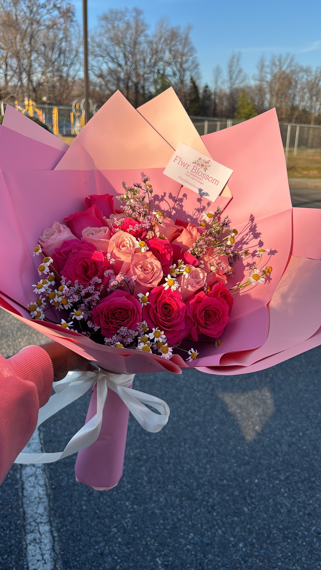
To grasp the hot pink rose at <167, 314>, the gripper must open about 5.4 centimeters.
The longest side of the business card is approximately 9.3 centimeters.
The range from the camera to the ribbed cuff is 61.7 centimeters.
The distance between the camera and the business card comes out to 74.5 centimeters.
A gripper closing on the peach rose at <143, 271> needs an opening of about 5.0 centimeters.
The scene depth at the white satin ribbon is 70.2 centimeters.
